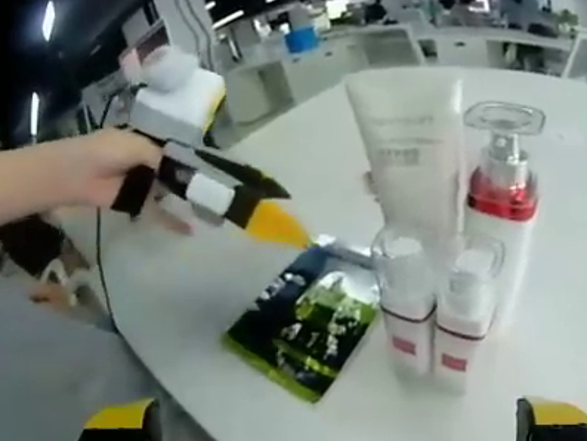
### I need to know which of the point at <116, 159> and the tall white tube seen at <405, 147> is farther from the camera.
the point at <116, 159>

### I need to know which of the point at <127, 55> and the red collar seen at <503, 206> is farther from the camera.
the point at <127, 55>

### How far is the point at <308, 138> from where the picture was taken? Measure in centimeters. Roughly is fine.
64 cm

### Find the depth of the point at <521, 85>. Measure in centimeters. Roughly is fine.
64 cm

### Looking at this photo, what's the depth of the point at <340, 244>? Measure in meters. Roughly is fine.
0.33 m

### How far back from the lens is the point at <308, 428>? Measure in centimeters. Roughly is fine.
19 cm

